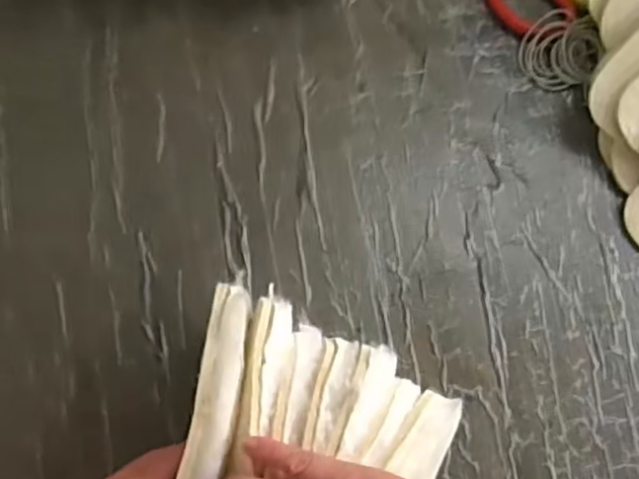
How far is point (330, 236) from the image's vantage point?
52.9 cm

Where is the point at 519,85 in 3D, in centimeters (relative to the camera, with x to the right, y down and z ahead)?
(16.2, -12.0, 56.6)

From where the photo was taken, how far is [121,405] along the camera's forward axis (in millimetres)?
492

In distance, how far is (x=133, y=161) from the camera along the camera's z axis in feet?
1.771

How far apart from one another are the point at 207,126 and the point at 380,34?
154mm

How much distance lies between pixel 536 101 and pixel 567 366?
214 millimetres

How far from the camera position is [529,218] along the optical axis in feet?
1.767

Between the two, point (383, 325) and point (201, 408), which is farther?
point (383, 325)

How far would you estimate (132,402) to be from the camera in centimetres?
49.2

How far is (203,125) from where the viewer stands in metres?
0.551

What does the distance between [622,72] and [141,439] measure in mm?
437

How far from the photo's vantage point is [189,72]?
22.08 inches

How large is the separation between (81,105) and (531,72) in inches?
13.60

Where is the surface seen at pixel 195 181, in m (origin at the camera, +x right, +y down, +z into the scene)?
(-0.090, -0.040, 0.539)

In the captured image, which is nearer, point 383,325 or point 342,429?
point 342,429

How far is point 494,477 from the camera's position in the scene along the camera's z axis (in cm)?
48.0

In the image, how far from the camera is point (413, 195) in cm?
54.1

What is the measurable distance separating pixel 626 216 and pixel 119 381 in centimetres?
40.4

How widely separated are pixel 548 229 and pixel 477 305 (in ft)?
0.280

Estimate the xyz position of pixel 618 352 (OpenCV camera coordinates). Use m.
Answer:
(0.232, 0.087, 0.511)
